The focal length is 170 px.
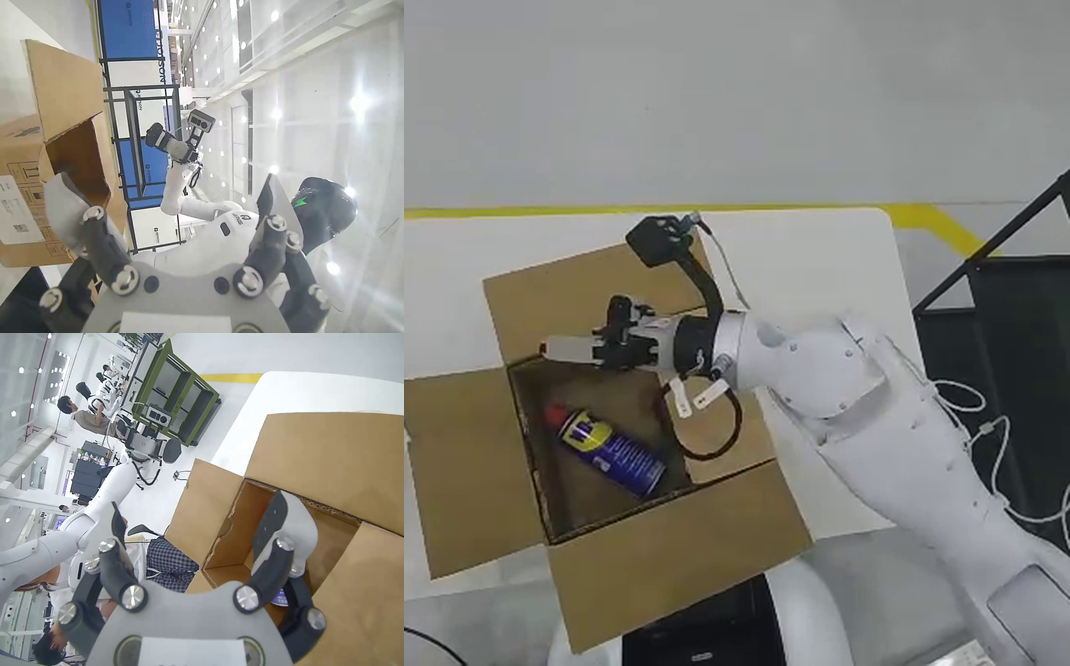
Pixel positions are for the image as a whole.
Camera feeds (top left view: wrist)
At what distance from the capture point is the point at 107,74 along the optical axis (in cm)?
270.1

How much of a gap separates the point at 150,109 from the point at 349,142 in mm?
4258

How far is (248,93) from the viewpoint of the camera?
532.8cm

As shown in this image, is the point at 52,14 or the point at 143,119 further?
the point at 143,119

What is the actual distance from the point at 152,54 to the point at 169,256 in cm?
334.0

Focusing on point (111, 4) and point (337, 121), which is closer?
point (111, 4)

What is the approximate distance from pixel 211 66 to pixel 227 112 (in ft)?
6.01

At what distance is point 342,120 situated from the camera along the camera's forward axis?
3729mm

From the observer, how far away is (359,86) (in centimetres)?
341.5

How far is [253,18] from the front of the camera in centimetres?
416.9

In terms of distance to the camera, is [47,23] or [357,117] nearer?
[47,23]

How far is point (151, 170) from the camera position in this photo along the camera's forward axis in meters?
3.29

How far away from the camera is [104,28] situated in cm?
251.0

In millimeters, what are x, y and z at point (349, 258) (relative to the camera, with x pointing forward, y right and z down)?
(3838, 3435, 2138)

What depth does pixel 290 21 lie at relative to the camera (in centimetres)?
364.5

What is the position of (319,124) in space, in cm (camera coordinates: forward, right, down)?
(404.5, 278.6, -100.8)

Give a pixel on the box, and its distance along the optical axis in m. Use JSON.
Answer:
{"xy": [7, 149], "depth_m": 0.178}

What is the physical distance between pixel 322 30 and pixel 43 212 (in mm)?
5005
